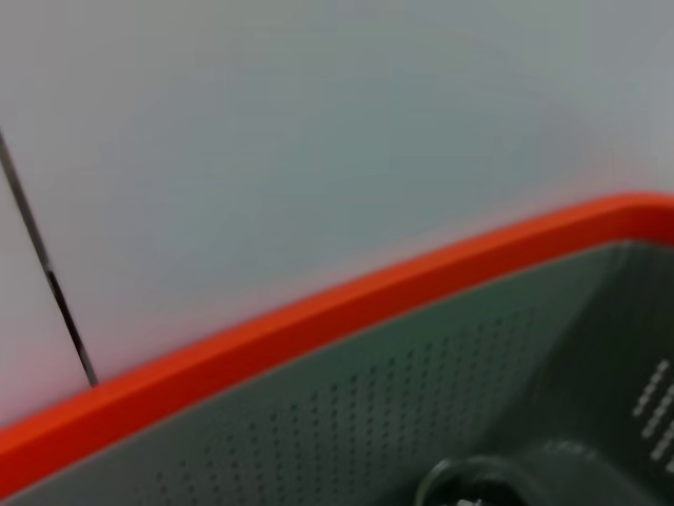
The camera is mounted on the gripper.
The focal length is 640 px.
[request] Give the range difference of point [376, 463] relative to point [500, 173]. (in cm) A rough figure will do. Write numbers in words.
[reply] Seven centimetres
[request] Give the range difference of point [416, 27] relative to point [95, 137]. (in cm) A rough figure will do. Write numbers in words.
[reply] Three centimetres
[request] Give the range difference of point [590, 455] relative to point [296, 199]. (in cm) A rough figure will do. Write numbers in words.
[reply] Seventeen centimetres
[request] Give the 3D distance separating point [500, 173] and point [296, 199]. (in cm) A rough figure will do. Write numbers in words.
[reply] Ten centimetres
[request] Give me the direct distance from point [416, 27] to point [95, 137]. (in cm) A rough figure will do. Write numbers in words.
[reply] Eleven centimetres
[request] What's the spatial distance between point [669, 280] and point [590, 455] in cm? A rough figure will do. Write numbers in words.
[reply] Fourteen centimetres
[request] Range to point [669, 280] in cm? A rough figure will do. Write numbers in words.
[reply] Thirty-two centimetres
